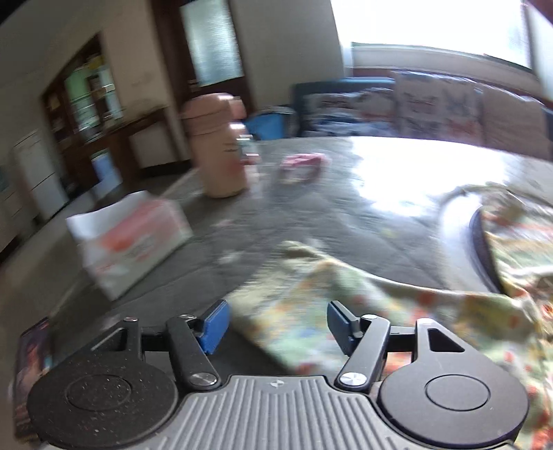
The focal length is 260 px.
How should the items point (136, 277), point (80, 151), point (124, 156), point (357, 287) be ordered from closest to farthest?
1. point (357, 287)
2. point (136, 277)
3. point (124, 156)
4. point (80, 151)

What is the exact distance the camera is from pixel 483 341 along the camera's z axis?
133mm

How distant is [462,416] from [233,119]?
36.9 cm

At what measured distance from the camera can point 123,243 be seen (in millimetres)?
233

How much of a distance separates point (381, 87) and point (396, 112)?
8.41 inches

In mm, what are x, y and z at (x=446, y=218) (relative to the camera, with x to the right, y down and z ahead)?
(195, -28, 251)

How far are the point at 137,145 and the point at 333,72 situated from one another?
220.3 centimetres

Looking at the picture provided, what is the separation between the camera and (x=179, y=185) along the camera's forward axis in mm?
455

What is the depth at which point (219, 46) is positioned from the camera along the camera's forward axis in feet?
6.242

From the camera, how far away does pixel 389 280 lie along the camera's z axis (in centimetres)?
19.8

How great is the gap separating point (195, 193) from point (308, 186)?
0.188 m

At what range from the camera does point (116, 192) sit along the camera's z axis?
2.720m

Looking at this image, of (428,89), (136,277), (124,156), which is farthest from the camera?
(124,156)

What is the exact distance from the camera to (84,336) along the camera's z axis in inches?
7.96

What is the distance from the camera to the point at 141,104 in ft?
7.055

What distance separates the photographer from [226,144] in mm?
330

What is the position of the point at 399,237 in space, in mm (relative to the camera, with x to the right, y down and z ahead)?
(122, -5, 240)

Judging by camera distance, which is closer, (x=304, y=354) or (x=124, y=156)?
(x=304, y=354)

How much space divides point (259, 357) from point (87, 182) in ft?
12.951

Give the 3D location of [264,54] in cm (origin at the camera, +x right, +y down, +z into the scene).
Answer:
(-10.6, -145.9, 160.1)

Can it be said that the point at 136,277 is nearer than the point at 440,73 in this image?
Yes

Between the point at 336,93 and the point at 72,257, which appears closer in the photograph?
the point at 336,93

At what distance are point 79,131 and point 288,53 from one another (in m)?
3.647
